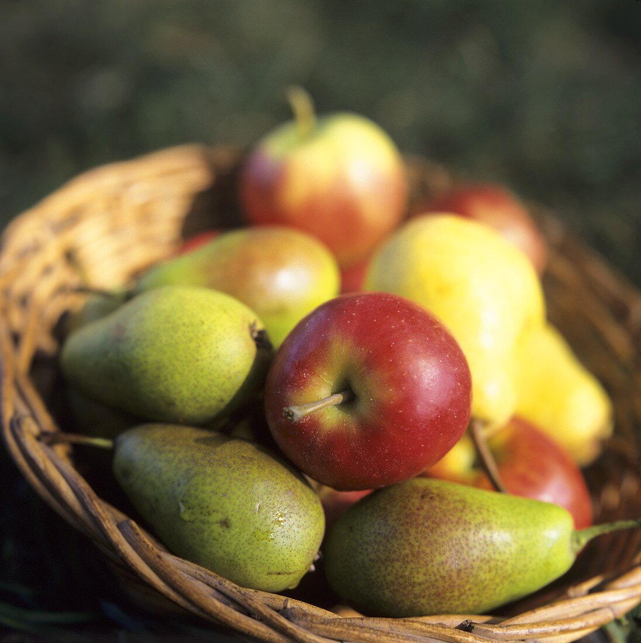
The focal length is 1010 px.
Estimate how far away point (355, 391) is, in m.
0.326
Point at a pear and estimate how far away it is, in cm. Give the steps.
Location: (468, 297)
Edges: (416, 218), (514, 409)
Size in pixels = sqrt((514 - 416)**2 + (409 - 218)**2) = 215 px
Physical size ~ 8.7 cm
Depth = focal length * physical size / size in pixels = 1010 * 8.7 / 215 = 40.9 cm
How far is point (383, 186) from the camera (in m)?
0.490
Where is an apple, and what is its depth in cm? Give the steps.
Location: (366, 391)
Edges: (270, 429), (461, 352)
Size in pixels = sqrt((461 - 270)**2 + (429 - 352)**2) = 206 px
Physical size ~ 6.7 cm
Depth = focal length * physical size / size in pixels = 1010 * 6.7 / 206 = 32.8 cm
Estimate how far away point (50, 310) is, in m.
0.426
